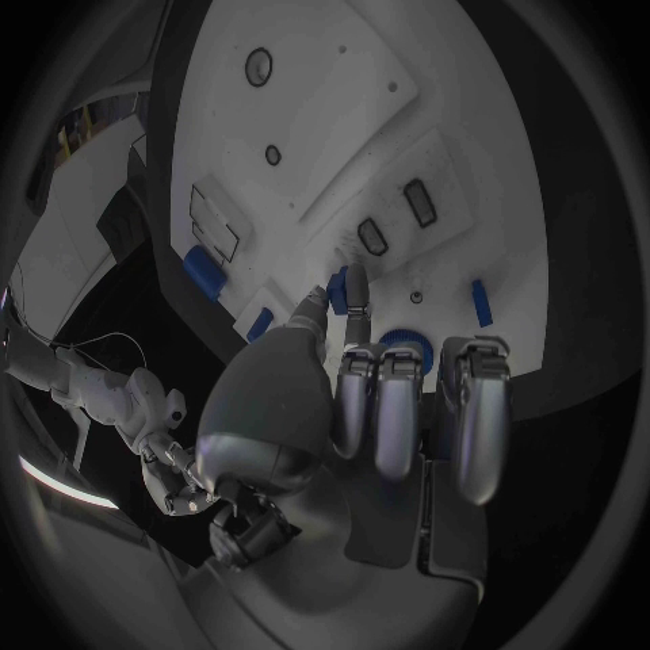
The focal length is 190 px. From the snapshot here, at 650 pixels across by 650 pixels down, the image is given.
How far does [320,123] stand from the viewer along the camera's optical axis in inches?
3.23

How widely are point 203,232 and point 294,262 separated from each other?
113mm

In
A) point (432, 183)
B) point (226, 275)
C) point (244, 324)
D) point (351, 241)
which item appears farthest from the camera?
point (244, 324)

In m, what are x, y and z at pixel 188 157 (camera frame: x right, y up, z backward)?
(-0.144, 0.141, -0.129)

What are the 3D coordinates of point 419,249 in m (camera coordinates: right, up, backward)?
(0.059, 0.040, -0.109)

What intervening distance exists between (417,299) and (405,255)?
0.028 m

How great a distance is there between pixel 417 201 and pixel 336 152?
5.2cm

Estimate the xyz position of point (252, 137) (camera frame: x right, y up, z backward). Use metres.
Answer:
(-0.053, 0.107, -0.098)

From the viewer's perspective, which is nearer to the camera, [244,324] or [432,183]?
[432,183]

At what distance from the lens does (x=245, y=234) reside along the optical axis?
157 millimetres

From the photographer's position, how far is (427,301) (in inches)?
5.47

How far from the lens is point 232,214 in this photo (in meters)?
0.148

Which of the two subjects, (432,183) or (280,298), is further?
(280,298)

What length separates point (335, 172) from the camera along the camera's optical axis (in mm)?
99

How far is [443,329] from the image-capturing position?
0.489 ft

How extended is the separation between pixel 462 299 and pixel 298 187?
139mm

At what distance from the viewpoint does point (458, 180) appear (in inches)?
2.89

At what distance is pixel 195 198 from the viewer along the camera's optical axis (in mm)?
137

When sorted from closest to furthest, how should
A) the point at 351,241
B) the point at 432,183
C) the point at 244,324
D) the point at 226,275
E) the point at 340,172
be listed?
the point at 432,183, the point at 340,172, the point at 351,241, the point at 226,275, the point at 244,324

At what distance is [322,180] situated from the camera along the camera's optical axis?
105 millimetres

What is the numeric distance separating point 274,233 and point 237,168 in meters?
0.059

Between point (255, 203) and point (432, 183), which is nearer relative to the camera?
point (432, 183)

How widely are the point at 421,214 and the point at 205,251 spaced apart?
9.92 inches
